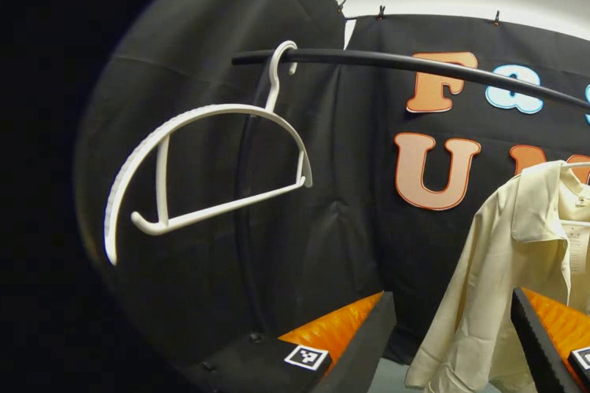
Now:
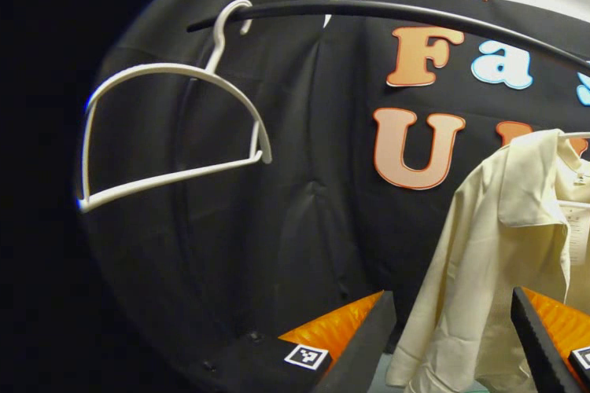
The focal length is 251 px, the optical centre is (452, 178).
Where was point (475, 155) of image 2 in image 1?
[490, 178]
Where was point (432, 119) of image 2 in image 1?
[449, 143]
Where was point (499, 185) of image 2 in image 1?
[512, 208]
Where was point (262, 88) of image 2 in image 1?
[290, 112]
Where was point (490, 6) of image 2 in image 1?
[501, 30]
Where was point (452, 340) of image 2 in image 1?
[472, 340]
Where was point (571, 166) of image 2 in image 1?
[573, 190]
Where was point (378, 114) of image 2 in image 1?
[399, 139]
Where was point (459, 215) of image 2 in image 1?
[478, 234]
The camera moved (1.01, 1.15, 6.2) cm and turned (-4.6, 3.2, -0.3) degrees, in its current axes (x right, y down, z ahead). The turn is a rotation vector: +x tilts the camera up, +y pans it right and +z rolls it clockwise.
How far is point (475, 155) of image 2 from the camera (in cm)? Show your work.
In image 1: (490, 178)
Lens distortion: small
Corrected for the turn = (490, 178) rotated by (4.6, -3.2, 0.3) degrees = (476, 158)
Shift in y = 158 - 155 = 3 px, too small to triangulate
Depth by eye: about 84.9 cm
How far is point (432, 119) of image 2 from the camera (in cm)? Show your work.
In image 1: (449, 143)
Lens distortion: too large to triangulate
Depth by eye: about 83.8 cm
